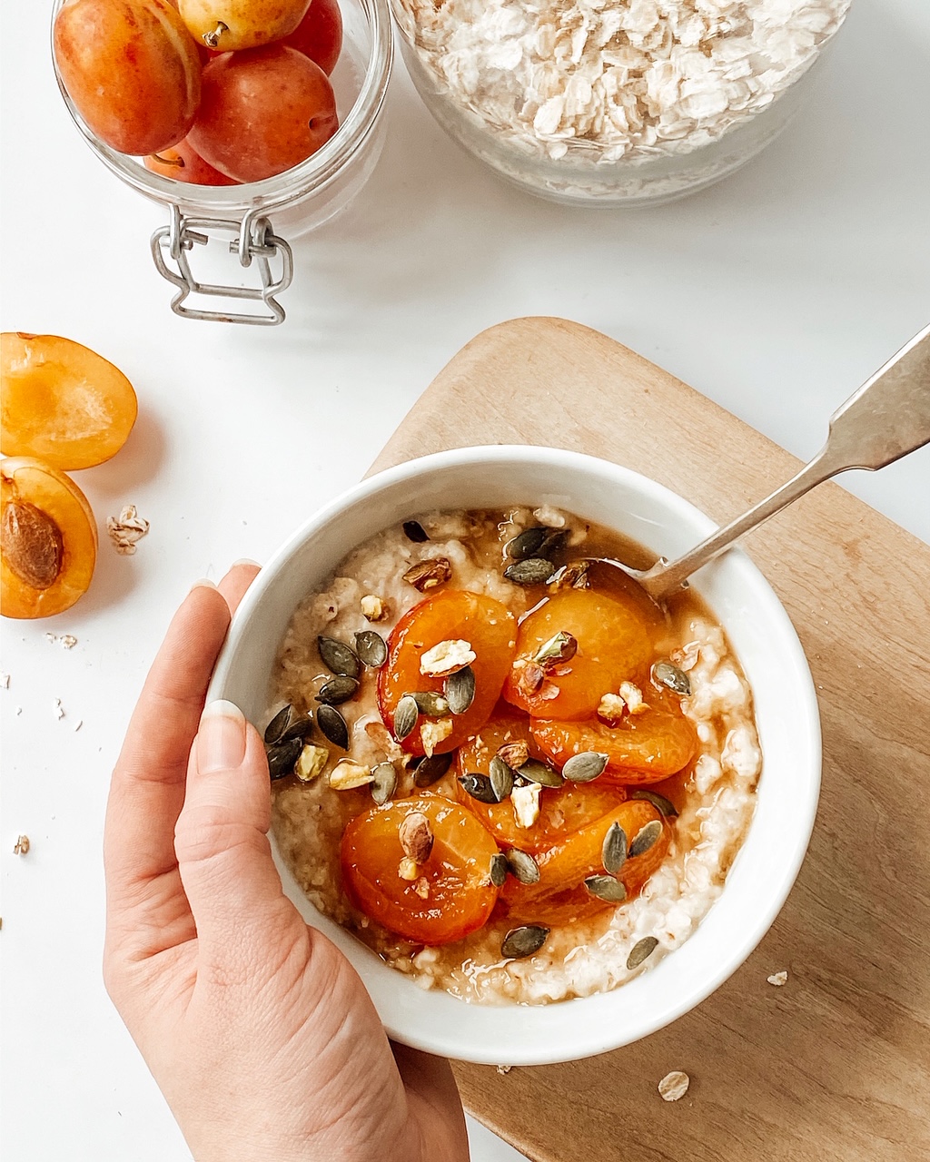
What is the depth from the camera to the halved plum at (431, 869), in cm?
39.8
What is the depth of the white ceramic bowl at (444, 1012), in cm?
39.3
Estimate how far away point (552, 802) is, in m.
0.404
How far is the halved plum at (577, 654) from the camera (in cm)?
40.3
